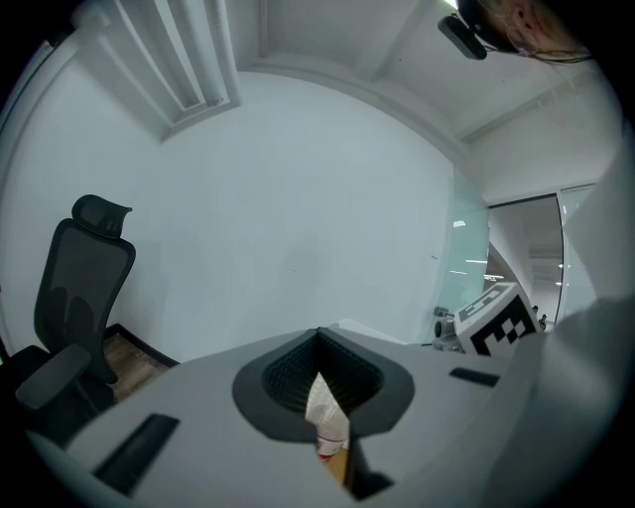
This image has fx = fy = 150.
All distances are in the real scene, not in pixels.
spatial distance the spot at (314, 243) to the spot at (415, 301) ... 89.7 cm
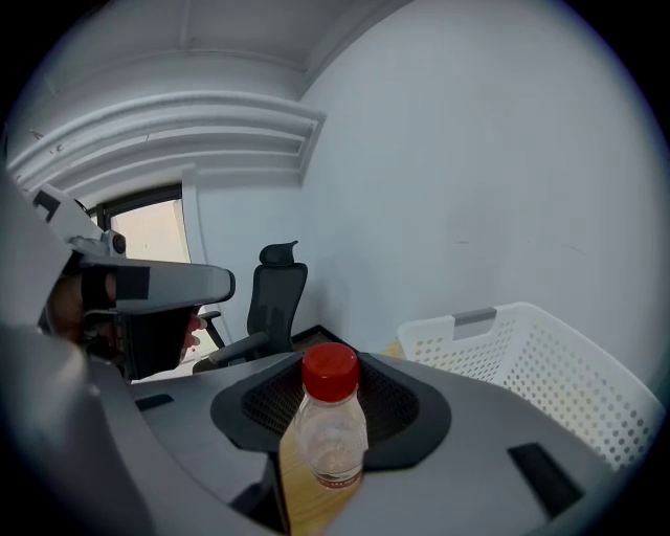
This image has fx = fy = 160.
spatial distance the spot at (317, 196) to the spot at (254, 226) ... 57.4 cm
